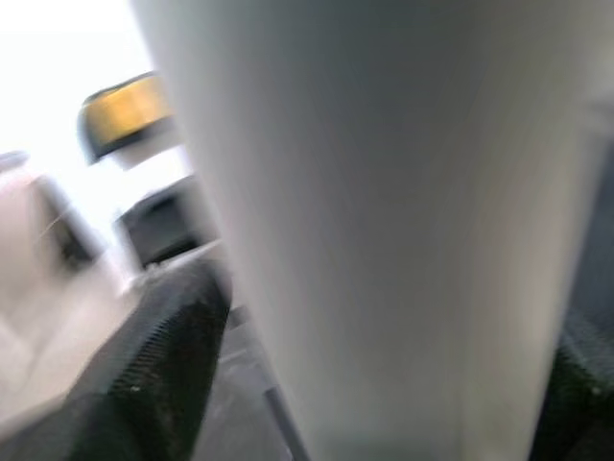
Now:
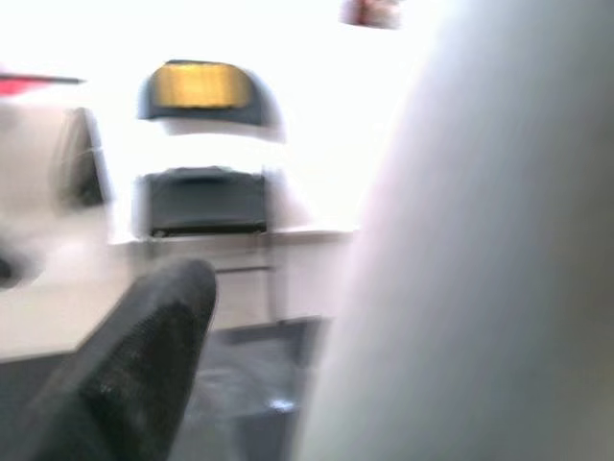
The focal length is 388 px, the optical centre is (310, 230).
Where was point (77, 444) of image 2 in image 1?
on the gripper
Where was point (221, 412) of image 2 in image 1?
[248, 391]
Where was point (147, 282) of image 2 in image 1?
on the gripper
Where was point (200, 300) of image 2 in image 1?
on the gripper
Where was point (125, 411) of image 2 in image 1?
on the gripper
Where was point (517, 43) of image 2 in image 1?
out of view
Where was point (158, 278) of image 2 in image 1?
on the gripper
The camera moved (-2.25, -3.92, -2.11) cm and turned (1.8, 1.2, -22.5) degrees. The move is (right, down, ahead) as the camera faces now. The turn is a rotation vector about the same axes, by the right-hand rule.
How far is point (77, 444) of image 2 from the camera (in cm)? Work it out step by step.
In image 1: it moves with the camera, so can't triangulate
Estimated depth ≈ 5.7 cm
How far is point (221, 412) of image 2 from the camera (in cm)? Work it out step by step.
In image 1: (248, 391)
Lens distortion: small
Without the rotation = (248, 391) rotated by (-1.8, -1.2, 22.5) degrees = (179, 368)
Disparity in y = 368 - 412 = -44 px
Pixels from centre = 368 - 230 = 138 px
Depth = (focal length × move down - pixels from centre × move ahead) / disparity = (388 × (-3.92) - 138 × (-2.11)) / (-44) = (-1520.96 - (-291.18)) / (-44) = -1229.78 / (-44) = 27.9 cm
